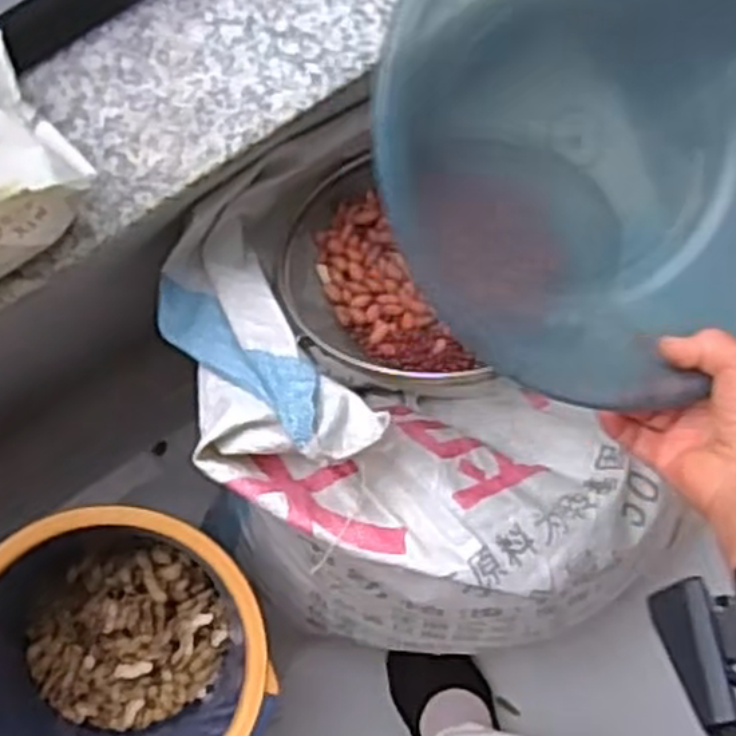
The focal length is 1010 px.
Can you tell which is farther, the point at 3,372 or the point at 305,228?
the point at 3,372

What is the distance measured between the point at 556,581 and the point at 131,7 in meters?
0.456

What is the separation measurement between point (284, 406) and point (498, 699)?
616 mm

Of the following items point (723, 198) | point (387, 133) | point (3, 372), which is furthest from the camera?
point (3, 372)

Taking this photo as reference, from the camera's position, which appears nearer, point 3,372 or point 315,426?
point 315,426

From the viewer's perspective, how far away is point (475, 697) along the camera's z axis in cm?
105.3

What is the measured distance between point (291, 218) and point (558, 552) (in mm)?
309

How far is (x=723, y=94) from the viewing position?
606mm

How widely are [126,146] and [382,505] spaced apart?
27.7 cm

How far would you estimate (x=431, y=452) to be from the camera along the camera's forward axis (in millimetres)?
678

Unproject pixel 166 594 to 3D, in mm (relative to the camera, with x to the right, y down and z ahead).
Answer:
(-197, 224, 990)

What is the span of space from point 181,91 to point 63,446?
587 millimetres

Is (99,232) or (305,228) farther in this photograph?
(305,228)

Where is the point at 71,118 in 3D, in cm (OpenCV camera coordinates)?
(-17.7, -14.9, 61.8)

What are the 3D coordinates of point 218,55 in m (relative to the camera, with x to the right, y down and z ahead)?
(-0.091, -0.191, 0.627)

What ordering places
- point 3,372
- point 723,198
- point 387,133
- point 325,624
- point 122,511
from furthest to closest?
point 3,372, point 325,624, point 122,511, point 723,198, point 387,133

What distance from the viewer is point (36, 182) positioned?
0.544 m

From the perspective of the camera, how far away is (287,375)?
64.8cm

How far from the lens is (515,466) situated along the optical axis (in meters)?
0.703

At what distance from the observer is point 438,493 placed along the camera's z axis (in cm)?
65.9

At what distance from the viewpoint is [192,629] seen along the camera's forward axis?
3.291 feet

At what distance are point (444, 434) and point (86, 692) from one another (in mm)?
536

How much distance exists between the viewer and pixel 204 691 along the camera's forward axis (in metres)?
1.032
